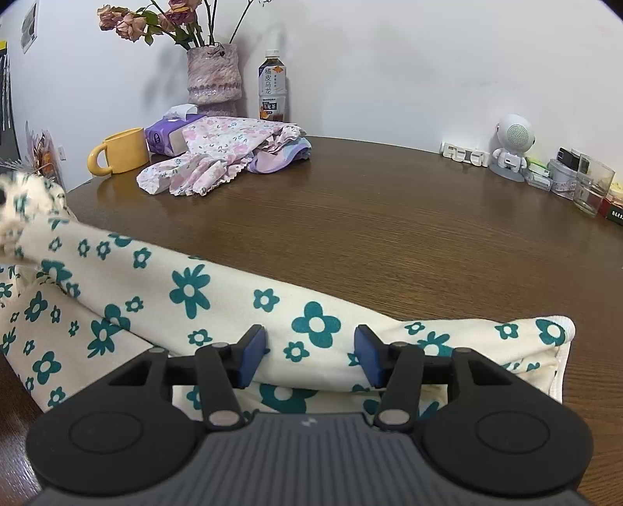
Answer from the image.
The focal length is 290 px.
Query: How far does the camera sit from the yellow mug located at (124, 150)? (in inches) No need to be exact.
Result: 18 in
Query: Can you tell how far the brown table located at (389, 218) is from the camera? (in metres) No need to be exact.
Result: 0.30 m
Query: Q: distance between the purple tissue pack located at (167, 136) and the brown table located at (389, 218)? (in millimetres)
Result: 471 mm
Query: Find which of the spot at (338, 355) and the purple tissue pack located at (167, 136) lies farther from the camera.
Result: the purple tissue pack located at (167, 136)
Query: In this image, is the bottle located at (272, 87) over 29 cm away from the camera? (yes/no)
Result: yes
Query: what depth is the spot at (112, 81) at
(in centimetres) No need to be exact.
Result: 75 cm
